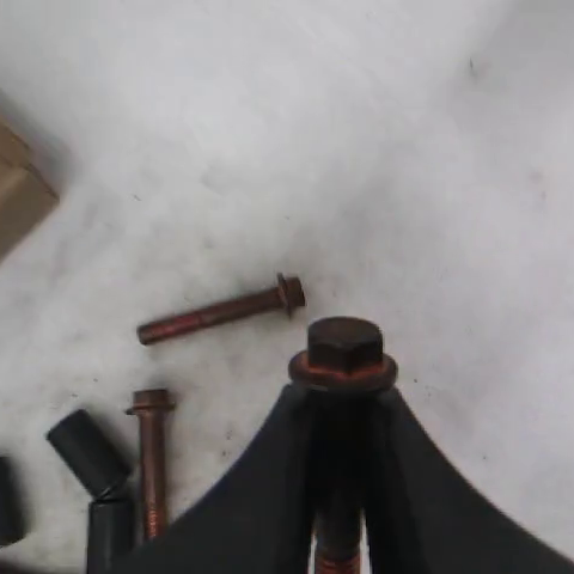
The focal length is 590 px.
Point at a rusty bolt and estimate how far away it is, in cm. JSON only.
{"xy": [342, 349], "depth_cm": 10.1}
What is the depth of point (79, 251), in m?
0.27
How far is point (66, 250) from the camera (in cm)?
27.1
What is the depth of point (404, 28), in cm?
31.7
